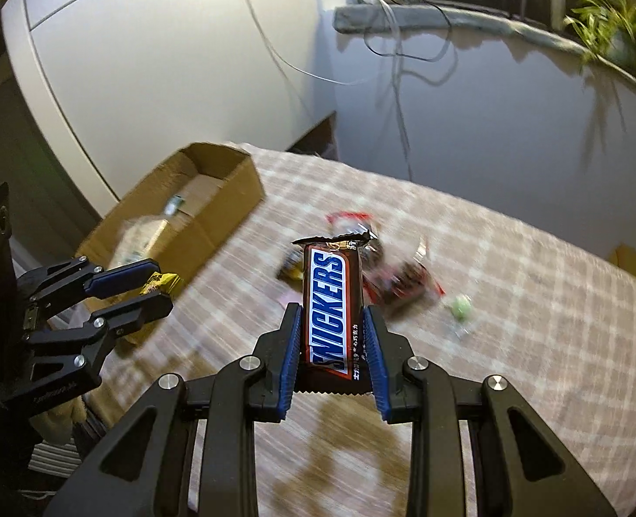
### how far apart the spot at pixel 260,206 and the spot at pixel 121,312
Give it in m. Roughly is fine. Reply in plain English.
Best guess: 0.23 m.

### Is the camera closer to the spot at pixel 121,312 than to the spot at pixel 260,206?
yes

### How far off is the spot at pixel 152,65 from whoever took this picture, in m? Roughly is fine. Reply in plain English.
Depth: 0.28 m.

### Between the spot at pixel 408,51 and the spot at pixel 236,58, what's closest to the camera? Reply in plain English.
That's the spot at pixel 236,58.

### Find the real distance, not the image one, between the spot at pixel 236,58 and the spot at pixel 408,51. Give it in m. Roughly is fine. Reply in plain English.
approx 0.39 m

